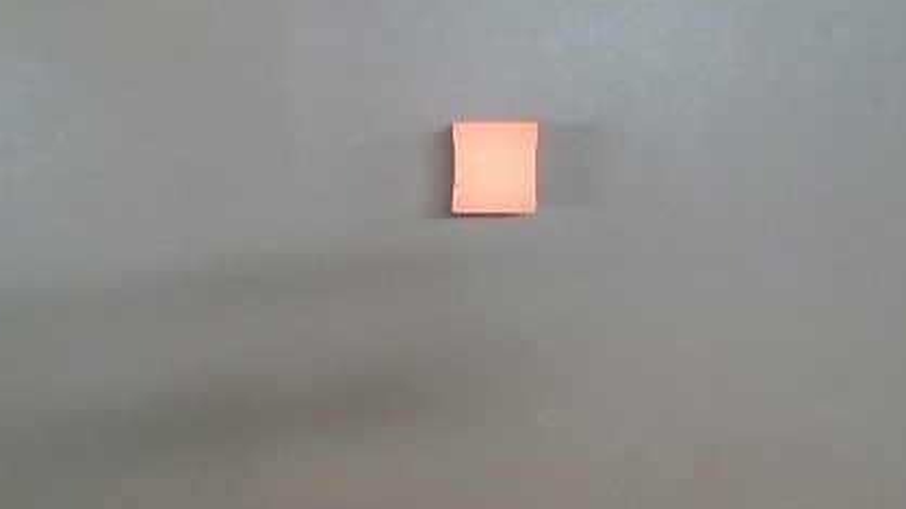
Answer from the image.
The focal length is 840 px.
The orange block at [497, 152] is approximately 2.2 inches in width.
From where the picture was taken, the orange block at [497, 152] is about 23.7 inches away.
